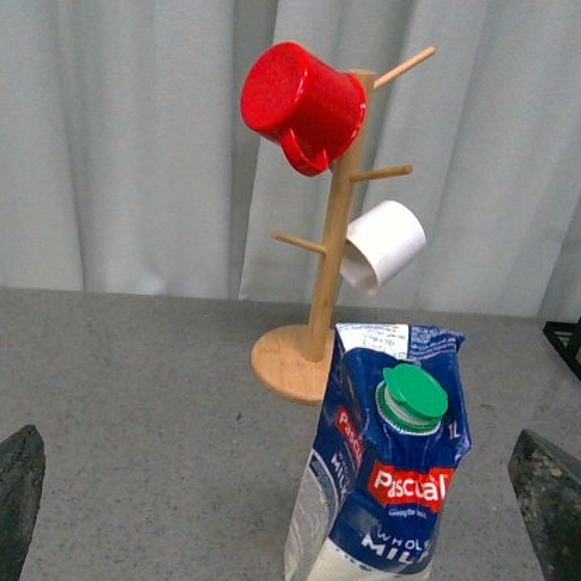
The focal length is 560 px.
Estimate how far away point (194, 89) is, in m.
0.57
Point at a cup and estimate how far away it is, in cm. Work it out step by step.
Pixel: (303, 104)
Edge pixels: (257, 61), (349, 144)
Apparent span = sqrt((349 - 257)**2 + (144 - 61)**2) = 124 px
Real span ~ 9.0 cm
Depth = focal length * real span / apparent span = 560 * 9.0 / 124 = 40.6 cm
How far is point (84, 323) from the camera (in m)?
0.64
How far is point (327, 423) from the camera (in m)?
0.32
